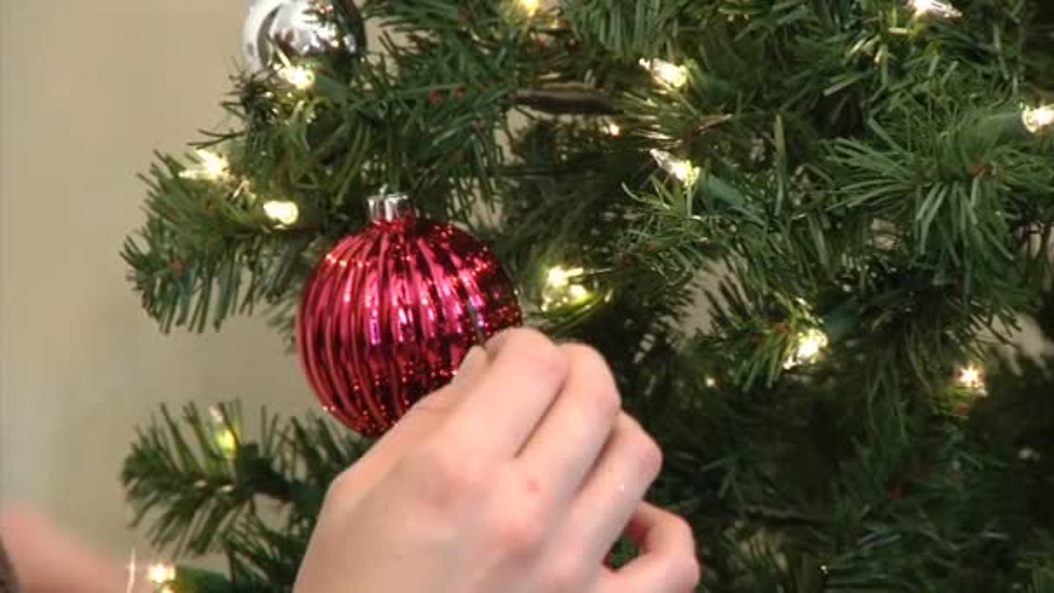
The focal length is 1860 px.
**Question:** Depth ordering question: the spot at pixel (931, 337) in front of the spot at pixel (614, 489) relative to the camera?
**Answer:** No

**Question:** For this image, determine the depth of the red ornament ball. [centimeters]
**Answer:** Approx. 56.2 cm

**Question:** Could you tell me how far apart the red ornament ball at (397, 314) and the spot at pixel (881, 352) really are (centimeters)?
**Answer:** Approx. 14.4 cm

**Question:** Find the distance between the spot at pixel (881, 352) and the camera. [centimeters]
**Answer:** Approx. 53.9 cm

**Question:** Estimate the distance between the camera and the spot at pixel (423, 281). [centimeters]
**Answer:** Approx. 56.5 cm

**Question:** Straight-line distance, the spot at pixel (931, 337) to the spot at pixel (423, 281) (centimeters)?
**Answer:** Approx. 15.2 cm

